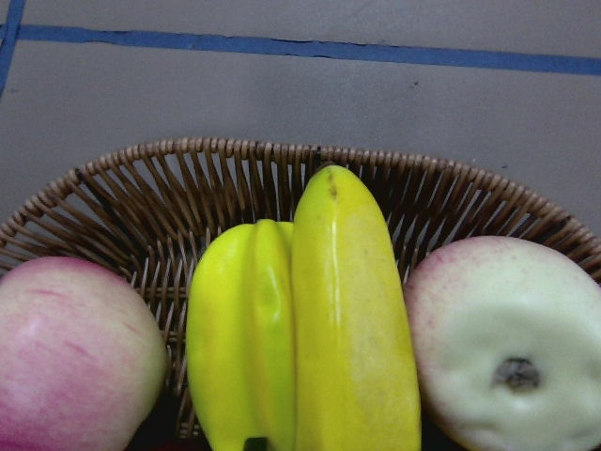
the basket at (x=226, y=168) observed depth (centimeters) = 20
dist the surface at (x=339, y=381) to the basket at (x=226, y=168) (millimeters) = 109
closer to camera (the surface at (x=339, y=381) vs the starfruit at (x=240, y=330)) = surface at (x=339, y=381)
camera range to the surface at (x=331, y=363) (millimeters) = 131
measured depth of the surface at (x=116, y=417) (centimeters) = 15
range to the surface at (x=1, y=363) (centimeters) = 14
